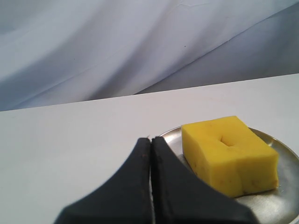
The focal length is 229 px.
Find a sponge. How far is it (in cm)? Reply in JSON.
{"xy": [229, 154], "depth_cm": 23.3}
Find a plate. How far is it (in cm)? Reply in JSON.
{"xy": [282, 210], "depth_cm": 22.2}
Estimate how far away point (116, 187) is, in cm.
7.0
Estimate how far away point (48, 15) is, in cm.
59.4
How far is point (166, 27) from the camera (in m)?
0.652
